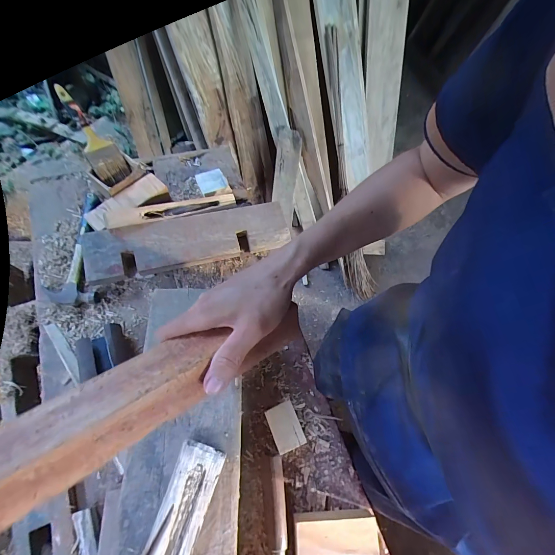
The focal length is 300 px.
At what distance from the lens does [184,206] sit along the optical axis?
2.235 feet

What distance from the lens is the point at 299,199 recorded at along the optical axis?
1.206 meters

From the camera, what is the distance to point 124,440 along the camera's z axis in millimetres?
215

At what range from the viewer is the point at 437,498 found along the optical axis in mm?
284

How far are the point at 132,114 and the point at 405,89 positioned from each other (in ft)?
5.741

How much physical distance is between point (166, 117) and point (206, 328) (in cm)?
117.0

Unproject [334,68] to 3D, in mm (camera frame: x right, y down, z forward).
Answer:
(218, -795, 1142)

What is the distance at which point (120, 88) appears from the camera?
101.5cm

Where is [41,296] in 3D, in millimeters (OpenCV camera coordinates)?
(-474, 37, 603)

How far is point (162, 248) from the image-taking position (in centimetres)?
62.1

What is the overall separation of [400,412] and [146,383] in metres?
0.243

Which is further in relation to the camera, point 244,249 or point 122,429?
point 244,249

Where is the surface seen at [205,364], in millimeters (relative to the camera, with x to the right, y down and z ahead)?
(-57, 69, 238)

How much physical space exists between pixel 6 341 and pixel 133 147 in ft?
3.103

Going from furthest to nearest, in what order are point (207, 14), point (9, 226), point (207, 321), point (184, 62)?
point (9, 226)
point (184, 62)
point (207, 14)
point (207, 321)

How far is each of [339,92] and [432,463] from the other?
44.32 inches

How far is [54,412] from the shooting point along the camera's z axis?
20.8 centimetres

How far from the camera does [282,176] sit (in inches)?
44.92

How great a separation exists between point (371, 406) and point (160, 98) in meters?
1.212

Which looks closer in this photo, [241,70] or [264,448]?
[264,448]

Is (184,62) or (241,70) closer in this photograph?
(184,62)

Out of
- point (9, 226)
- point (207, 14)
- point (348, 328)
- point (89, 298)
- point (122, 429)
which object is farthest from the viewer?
point (9, 226)

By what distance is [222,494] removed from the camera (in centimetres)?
39.4
